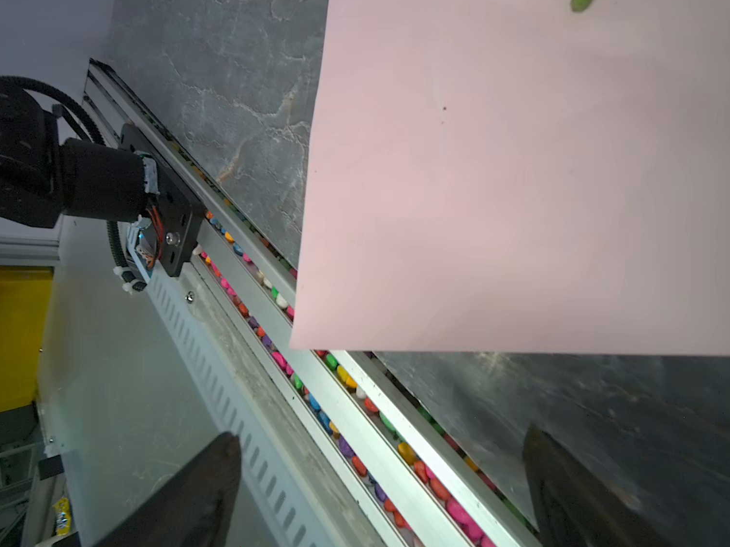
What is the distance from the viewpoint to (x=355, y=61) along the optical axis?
174 mm

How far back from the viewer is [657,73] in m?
0.096

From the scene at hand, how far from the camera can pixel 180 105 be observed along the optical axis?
30.8cm

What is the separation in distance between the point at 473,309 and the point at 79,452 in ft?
1.933

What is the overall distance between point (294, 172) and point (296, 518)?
197 millimetres

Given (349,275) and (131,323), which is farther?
(131,323)

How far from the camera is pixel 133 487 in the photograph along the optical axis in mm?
355

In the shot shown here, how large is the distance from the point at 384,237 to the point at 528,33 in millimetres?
96

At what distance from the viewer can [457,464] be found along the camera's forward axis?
0.141 meters

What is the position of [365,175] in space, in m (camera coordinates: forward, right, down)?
(0.168, 0.001, -0.048)

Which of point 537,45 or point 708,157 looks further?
point 537,45

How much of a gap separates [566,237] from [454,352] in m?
0.061

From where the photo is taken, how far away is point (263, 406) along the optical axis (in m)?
0.222

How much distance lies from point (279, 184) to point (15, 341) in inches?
26.61

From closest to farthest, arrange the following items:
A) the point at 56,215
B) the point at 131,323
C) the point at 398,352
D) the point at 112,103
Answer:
1. the point at 398,352
2. the point at 56,215
3. the point at 131,323
4. the point at 112,103

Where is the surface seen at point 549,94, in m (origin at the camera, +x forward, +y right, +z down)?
(0.115, 0.068, -0.062)

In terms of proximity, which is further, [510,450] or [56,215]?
[56,215]

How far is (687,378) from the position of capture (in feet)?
0.305

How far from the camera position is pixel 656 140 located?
96 millimetres

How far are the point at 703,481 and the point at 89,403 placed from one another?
0.592 m

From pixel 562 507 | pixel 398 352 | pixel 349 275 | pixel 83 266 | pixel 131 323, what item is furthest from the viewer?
pixel 83 266

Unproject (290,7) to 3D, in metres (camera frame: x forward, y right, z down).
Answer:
(0.210, -0.048, -0.162)

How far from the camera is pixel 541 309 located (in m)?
0.117
